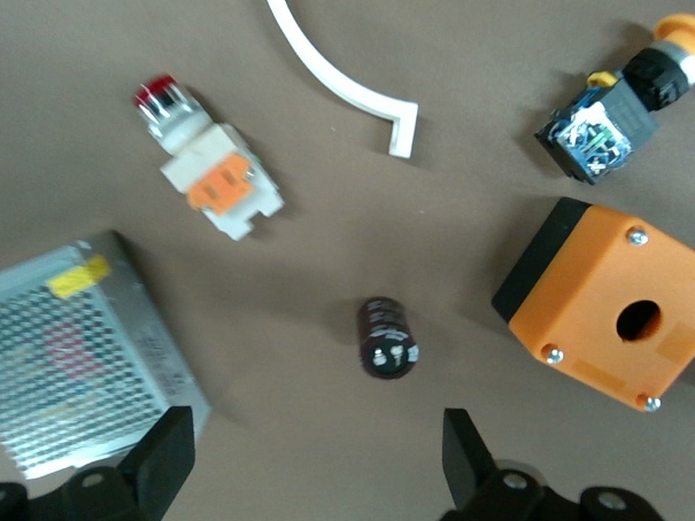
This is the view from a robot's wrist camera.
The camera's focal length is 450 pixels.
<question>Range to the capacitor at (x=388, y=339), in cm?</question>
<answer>22.3 centimeters</answer>
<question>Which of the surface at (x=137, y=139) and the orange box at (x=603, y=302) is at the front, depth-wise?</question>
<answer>The orange box at (x=603, y=302)</answer>
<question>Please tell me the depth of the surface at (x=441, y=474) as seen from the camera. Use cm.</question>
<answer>30.4 centimeters</answer>
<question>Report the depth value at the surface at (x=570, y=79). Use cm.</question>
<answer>23.2 centimeters</answer>
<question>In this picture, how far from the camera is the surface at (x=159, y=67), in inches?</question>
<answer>8.9 inches</answer>
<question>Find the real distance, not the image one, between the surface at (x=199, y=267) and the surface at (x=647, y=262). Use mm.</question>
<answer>226 millimeters</answer>
